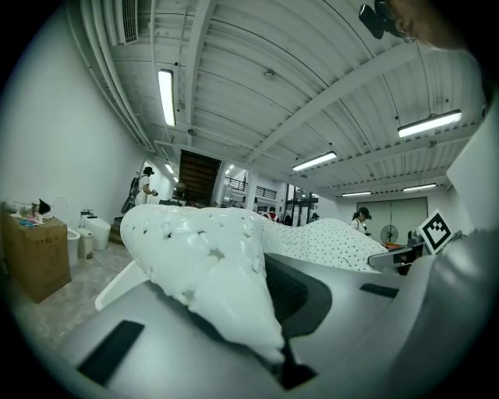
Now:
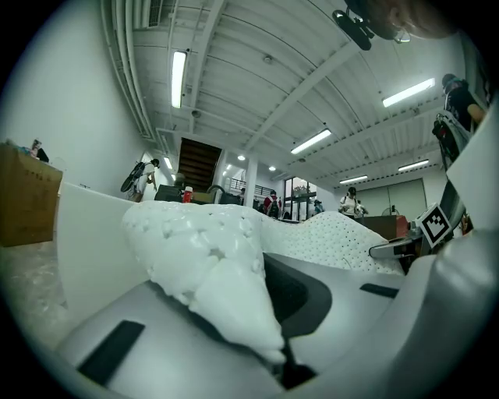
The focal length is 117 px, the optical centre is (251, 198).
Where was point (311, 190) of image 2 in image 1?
[314, 196]
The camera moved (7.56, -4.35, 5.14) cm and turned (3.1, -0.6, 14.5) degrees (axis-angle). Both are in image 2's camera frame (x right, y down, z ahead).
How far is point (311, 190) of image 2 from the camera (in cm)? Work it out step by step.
Same point in image 1: (314, 196)
Lens distortion: small
Corrected for the turn = (314, 196) rotated by (-3.1, 0.6, -14.5) degrees = (314, 186)
Disparity in y = 186 - 190 = -4 px, too small to triangulate
Depth ≈ 485.6 cm
